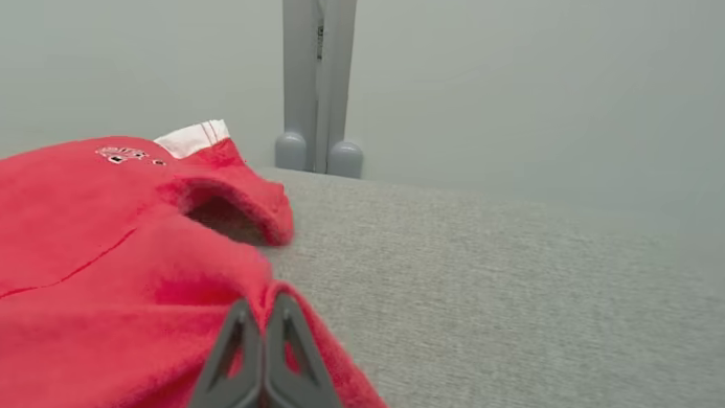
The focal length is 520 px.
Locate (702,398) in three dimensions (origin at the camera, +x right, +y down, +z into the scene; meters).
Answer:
(0.128, 0.075, 0.219)

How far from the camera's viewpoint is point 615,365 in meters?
0.227

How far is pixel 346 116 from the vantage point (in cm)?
63.0

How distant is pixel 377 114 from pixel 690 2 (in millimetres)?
287

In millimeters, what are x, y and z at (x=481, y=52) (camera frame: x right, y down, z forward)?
(113, -147, 572)

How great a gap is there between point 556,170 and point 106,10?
0.547 metres

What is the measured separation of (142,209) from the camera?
9.13 inches

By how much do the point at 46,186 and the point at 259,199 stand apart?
10.9cm

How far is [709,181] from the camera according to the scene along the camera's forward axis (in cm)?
61.7

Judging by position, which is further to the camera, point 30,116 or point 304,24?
point 30,116

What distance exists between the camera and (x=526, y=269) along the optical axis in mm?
276

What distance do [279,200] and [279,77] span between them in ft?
1.231

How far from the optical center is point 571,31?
1.819 ft

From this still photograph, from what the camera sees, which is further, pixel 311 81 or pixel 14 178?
pixel 311 81

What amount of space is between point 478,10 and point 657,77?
17.8 centimetres

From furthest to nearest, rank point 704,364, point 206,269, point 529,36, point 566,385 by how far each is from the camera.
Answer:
1. point 529,36
2. point 704,364
3. point 566,385
4. point 206,269

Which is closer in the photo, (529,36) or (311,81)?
(529,36)

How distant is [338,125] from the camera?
63.7 cm

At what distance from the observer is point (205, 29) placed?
0.596 meters

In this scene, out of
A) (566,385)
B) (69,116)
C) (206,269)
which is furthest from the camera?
(69,116)

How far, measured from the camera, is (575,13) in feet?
1.787

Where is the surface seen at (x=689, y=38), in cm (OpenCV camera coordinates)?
(28.5, -14.4, 54.6)

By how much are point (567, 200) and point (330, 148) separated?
275 millimetres
